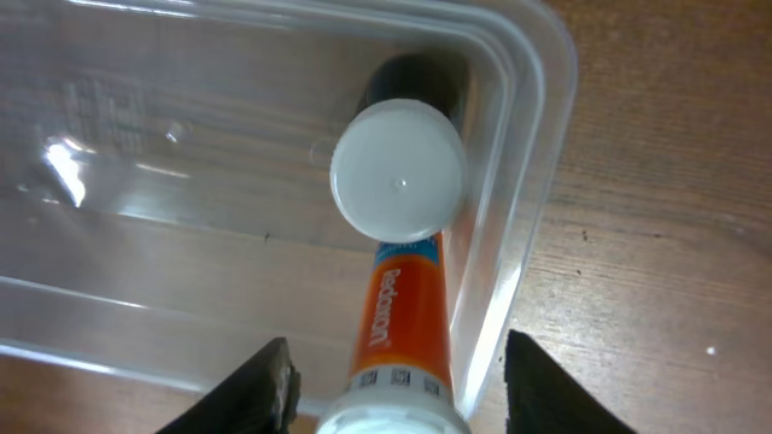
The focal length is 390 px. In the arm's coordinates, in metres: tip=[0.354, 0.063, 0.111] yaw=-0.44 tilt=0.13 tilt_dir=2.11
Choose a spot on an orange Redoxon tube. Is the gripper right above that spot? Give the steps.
Orange Redoxon tube: pixel (403, 341)
Where the gripper would land: (381, 359)
Error right in the picture: about 0.005 m
Error up in the picture: about 0.010 m
Picture right, in the arm's axes = (cos(yaw), sin(yaw)) = (cos(-0.44), sin(-0.44)) = (0.905, -0.426)
Picture up, in the arm's axes = (-sin(yaw), cos(yaw)) = (0.426, 0.905)
Move = error right * picture right + error up * picture up = 0.005 * (0.905, -0.426) + 0.010 * (0.426, 0.905) = (0.009, 0.007) m
Goal = tip + move = (0.354, 0.063) + (0.009, 0.007) = (0.363, 0.070) m
Distance to move = sqrt(0.009^2 + 0.007^2) = 0.011 m
Lined up (within 0.02 m)? 0.011 < 0.02, so yes
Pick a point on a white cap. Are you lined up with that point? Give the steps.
White cap: pixel (398, 170)
Where the gripper would land: (381, 359)
Error right in the picture: about 0.002 m
Error up in the picture: about 0.046 m
Picture right, in the arm's axes = (cos(yaw), sin(yaw)) = (cos(-0.44), sin(-0.44)) = (0.905, -0.426)
Picture up, in the arm's axes = (-sin(yaw), cos(yaw)) = (0.426, 0.905)
Move = error right * picture right + error up * picture up = 0.002 * (0.905, -0.426) + 0.046 * (0.426, 0.905) = (0.021, 0.041) m
Goal = tip + move = (0.354, 0.063) + (0.021, 0.041) = (0.375, 0.104) m
Distance to move = sqrt(0.021^2 + 0.041^2) = 0.046 m
Lined up (within 0.02 m)? 0.046 >= 0.02, so no
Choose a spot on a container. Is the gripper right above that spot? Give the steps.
Container: pixel (183, 251)
Where the gripper would land: (381, 359)
Error right in the picture: about -0.134 m
Error up in the picture: about -0.037 m (measured parallel to the ground, though from here the point appears above the landing spot)
Picture right, in the arm's axes = (cos(yaw), sin(yaw)) = (cos(-0.44), sin(-0.44)) = (0.905, -0.426)
Picture up, in the arm's axes = (-sin(yaw), cos(yaw)) = (0.426, 0.905)
Move = error right * picture right + error up * picture up = -0.134 * (0.905, -0.426) + (-0.037) * (0.426, 0.905) = (-0.137, 0.024) m
Goal = tip + move = (0.354, 0.063) + (-0.137, 0.024) = (0.217, 0.087) m
Distance to move = sqrt((-0.137)^2 + 0.024^2) = 0.139 m
Lined up (within 0.02 m)? 0.139 >= 0.02, so no
